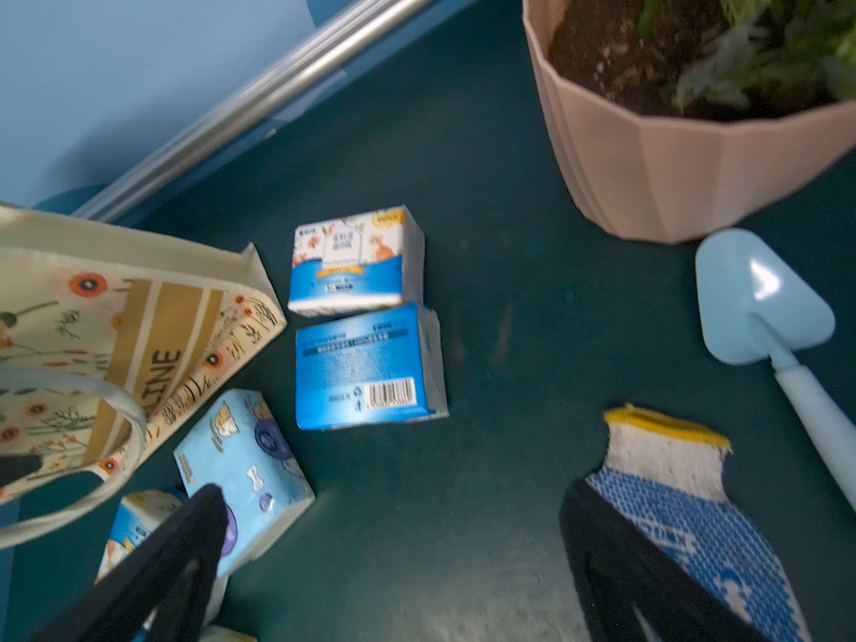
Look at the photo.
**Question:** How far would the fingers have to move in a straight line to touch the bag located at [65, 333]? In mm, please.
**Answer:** The Euclidean distance from the gripper fingertips to the bag located at [65, 333] is 348 mm.

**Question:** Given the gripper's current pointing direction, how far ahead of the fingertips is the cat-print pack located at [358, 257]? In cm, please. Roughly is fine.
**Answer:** The forward offset of the cat-print pack located at [358, 257] from the gripper's fingertips along the gripper's axis is 28 cm.

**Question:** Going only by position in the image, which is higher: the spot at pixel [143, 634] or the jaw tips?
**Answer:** The jaw tips are higher in the image.

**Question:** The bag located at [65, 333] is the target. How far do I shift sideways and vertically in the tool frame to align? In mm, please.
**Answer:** To line the gripper up with the bag located at [65, 333] in its own frame, it should move 275 mm to the left and 69 mm down.

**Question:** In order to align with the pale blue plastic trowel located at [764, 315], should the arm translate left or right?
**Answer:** The pale blue plastic trowel located at [764, 315] lies to the gripper's right.

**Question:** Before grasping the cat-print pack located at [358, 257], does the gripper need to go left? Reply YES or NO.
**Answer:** YES.

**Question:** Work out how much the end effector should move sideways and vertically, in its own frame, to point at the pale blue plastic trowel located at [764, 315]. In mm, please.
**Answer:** Aligning the claw with the pale blue plastic trowel located at [764, 315] in the gripper's own frame takes 279 mm to the right and 37 mm down.

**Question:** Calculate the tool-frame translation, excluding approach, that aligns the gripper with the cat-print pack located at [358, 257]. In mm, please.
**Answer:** The alignment correction needed for the cat-print pack located at [358, 257] in the gripper frame is 29 mm to the left and 33 mm down.

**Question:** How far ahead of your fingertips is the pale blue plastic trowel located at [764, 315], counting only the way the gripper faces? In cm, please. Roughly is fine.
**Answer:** Only counting the approach direction, the pale blue plastic trowel located at [764, 315] is forward of the fingertip plane by 17 cm.

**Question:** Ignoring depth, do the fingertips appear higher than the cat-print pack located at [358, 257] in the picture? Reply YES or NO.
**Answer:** NO.

